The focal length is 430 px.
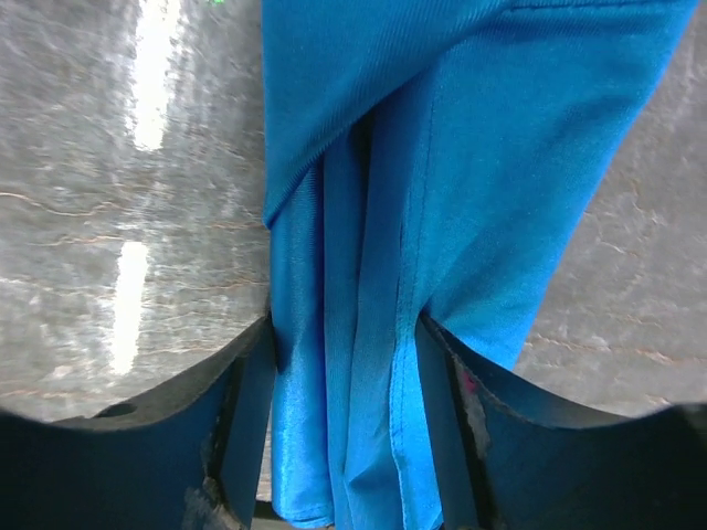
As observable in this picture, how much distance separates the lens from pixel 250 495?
0.11 m

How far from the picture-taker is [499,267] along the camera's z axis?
139 mm

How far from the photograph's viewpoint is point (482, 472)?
0.08 metres

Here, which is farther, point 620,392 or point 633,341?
point 620,392

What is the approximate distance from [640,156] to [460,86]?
5.8cm

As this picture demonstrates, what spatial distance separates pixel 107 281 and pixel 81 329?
2.7 centimetres

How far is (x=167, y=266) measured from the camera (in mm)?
134

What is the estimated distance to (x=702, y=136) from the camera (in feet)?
0.39

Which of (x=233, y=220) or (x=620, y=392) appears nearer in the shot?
(x=233, y=220)

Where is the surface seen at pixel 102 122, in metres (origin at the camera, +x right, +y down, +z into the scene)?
(-0.062, -0.036, 0.106)

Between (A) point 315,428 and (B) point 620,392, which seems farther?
(B) point 620,392

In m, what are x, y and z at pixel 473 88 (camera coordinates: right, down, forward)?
(0.030, -0.044, 0.107)

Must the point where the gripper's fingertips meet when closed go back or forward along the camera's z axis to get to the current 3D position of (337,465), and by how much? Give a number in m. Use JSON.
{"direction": "forward", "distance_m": 0.030}

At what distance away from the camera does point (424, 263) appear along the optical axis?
0.13 meters

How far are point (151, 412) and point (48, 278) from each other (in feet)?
0.29

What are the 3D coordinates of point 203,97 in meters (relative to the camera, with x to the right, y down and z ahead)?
(-0.036, -0.041, 0.104)

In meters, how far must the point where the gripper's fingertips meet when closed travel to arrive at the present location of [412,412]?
0.04

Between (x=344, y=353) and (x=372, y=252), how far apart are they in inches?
1.57

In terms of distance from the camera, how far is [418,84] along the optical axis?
10.2 centimetres

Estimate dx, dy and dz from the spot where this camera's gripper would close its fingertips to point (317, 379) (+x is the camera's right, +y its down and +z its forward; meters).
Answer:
(-0.010, 0.019, 0.004)

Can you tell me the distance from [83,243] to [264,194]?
5.7 centimetres

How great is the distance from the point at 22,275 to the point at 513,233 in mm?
153

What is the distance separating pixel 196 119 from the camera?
0.11m

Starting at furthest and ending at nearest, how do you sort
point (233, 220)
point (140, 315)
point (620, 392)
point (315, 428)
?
point (620, 392) > point (315, 428) > point (140, 315) > point (233, 220)

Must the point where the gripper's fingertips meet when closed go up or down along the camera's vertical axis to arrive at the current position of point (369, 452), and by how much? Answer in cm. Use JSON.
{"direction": "down", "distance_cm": 5.3}

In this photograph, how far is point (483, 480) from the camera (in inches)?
3.03

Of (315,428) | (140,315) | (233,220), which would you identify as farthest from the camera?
(315,428)
